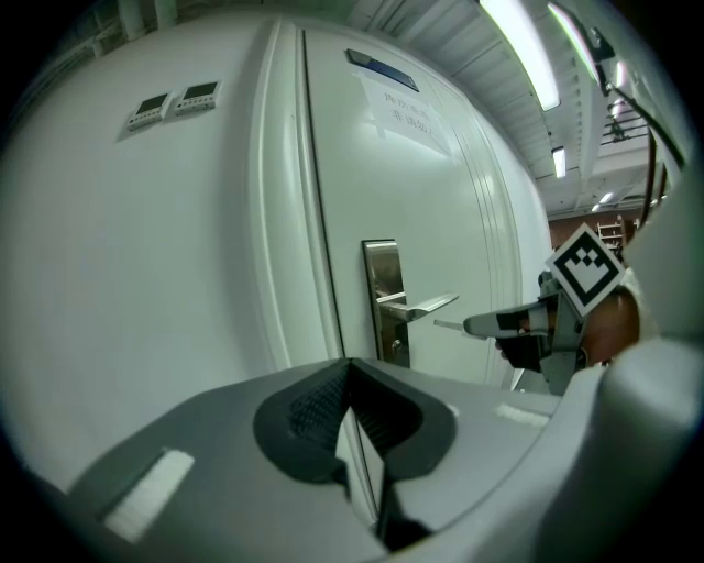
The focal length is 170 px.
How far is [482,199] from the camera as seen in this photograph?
0.45 metres

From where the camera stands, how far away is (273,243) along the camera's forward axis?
205 mm

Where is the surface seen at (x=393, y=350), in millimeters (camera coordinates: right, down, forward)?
(85, 124, 284)

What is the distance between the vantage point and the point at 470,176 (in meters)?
0.43

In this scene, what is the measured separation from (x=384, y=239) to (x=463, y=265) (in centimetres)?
26.7

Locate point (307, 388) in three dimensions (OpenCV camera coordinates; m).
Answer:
(-0.019, 0.050, 0.069)

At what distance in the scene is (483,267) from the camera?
0.44 m

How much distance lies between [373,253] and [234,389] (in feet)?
0.82

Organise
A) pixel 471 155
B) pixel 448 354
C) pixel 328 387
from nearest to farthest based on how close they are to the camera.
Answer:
pixel 328 387
pixel 448 354
pixel 471 155

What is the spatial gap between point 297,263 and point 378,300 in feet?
0.47

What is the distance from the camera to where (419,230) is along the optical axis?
32.3 centimetres

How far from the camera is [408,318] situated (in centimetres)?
24.6

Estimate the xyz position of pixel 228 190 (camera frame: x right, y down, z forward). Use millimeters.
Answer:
(-169, -131, 188)

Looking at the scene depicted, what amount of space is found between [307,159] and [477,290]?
0.55 metres

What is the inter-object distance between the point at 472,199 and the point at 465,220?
11.0 centimetres

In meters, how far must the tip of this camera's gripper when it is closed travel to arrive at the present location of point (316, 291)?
0.15

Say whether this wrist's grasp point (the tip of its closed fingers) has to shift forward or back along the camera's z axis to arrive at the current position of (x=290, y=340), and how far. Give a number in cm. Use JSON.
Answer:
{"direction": "forward", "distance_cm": 10.5}

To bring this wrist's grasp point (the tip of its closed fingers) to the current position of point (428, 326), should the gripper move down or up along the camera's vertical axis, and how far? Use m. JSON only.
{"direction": "down", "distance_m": 0.042}

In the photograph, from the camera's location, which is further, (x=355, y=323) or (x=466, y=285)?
(x=466, y=285)

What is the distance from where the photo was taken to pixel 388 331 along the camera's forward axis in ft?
0.92

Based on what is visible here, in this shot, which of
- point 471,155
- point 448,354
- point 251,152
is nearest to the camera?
point 251,152

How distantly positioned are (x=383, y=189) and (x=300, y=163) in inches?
6.17

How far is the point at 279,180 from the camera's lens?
0.21m

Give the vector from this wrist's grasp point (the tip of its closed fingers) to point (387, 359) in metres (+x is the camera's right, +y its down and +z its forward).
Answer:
(0.066, 0.086, 0.171)

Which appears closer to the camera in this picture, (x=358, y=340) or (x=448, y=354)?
(x=358, y=340)

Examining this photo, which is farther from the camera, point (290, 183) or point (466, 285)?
point (466, 285)

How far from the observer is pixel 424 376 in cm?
7.6
